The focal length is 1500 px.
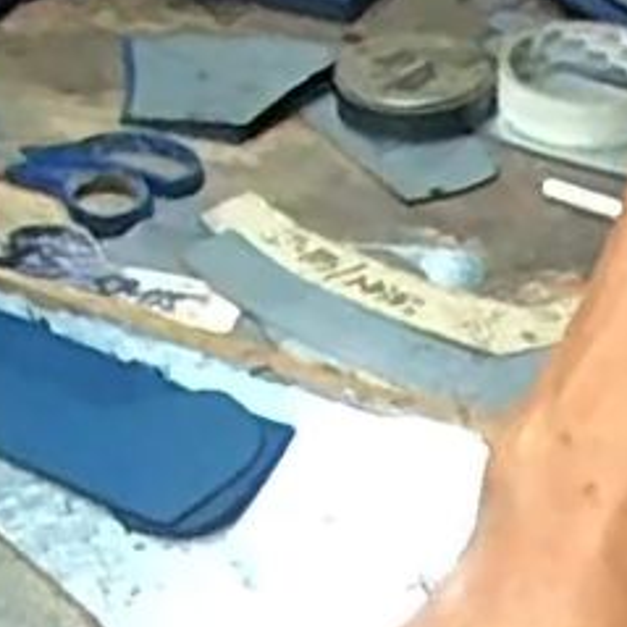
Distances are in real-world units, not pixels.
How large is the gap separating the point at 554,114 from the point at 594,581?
44.2 centimetres

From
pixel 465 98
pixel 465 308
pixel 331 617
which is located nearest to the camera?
pixel 331 617

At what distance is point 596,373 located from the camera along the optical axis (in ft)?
1.144

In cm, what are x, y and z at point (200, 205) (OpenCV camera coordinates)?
(-5.3, -5.0, 70.0)

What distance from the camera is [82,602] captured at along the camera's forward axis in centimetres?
48.9

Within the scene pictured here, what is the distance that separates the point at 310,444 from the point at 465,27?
0.402m

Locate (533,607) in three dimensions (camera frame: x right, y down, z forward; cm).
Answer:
(4.8, 6.3, 32.9)

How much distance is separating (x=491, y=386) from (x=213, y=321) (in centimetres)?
12.5

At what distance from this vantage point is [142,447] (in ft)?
1.757

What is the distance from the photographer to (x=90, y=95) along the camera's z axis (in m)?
0.791

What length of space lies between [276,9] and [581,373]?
56.2cm

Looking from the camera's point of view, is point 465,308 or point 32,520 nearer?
point 32,520

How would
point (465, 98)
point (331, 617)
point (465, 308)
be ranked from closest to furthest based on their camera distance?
point (331, 617), point (465, 308), point (465, 98)

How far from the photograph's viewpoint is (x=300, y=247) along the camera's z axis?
0.670 metres

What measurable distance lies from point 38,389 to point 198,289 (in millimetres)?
105

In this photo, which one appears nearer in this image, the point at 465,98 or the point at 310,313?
the point at 310,313

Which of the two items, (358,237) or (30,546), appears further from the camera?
(358,237)

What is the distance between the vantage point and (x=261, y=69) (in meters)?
0.784

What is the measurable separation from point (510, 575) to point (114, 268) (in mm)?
357

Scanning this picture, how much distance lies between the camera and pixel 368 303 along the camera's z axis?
63.7 cm

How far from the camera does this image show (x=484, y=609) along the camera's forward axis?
0.339 meters

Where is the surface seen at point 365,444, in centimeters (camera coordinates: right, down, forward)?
(1.9, 4.7, 54.0)

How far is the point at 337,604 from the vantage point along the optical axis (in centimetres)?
48.4
